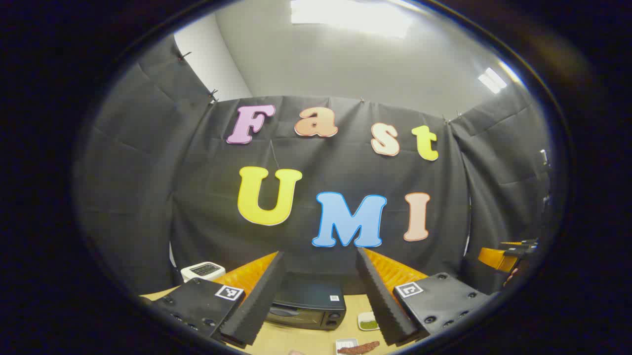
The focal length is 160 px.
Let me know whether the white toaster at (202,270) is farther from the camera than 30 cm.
yes

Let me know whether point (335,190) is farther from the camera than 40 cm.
yes

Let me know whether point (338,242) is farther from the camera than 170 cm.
no

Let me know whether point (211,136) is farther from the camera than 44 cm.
yes

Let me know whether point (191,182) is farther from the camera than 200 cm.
no

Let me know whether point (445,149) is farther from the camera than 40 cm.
yes

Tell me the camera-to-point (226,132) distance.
The distance between the lens and point (226,132) is 87.4 cm.

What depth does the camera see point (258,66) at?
From where the picture was taken, point (258,66) is about 160.8 cm away.

